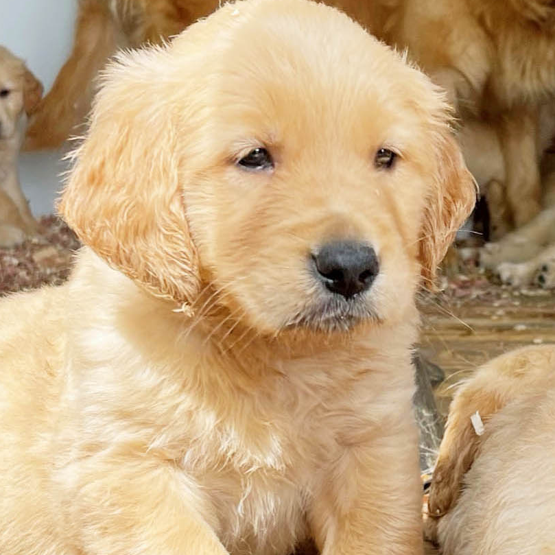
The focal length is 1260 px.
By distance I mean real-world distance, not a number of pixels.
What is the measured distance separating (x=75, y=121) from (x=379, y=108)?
396 centimetres

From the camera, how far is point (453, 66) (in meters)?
4.33

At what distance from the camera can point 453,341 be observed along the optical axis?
3314 mm

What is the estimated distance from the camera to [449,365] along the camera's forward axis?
3018 millimetres

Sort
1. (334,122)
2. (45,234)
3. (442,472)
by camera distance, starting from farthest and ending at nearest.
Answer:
(45,234) > (442,472) > (334,122)

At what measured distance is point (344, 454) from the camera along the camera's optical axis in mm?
1475

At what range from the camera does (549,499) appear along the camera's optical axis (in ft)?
4.03

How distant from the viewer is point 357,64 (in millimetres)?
1341

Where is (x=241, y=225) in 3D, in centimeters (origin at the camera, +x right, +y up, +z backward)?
(-4, 5, -129)

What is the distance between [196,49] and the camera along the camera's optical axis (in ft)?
4.57

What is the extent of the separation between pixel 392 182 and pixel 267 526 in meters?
0.43

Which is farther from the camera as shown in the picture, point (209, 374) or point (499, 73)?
point (499, 73)

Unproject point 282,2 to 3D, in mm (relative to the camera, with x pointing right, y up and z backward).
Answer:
(7, 317, -1439)

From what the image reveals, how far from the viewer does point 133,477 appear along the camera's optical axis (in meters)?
1.38

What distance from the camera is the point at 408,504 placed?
1.47 meters

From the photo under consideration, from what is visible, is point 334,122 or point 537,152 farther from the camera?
point 537,152

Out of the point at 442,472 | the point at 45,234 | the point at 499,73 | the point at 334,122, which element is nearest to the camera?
the point at 334,122

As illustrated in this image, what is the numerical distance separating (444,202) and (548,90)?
3.21 metres

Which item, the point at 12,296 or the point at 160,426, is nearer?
the point at 160,426

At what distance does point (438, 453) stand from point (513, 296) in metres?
2.35

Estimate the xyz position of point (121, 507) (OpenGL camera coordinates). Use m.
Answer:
(-0.17, -0.25, -1.37)

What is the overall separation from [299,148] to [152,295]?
23 cm

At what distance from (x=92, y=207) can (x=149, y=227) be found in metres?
0.08
